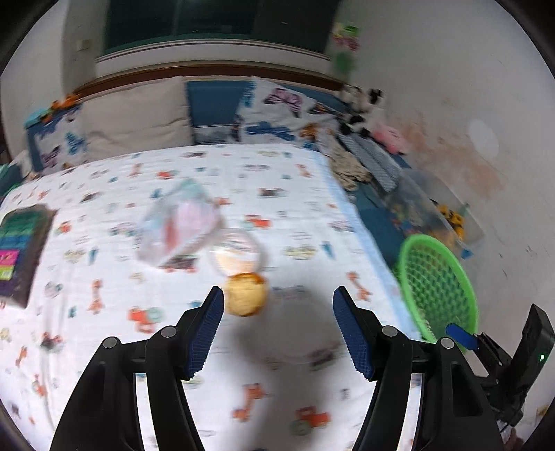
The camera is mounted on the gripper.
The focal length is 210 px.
deeper object, pixel (275,237) vs pixel (287,418) ... pixel (275,237)
pixel (103,308) z distance from camera ... 20 cm
pixel (117,185) distance from viewpoint ... 33 cm
pixel (336,145) distance to camera ... 107 cm
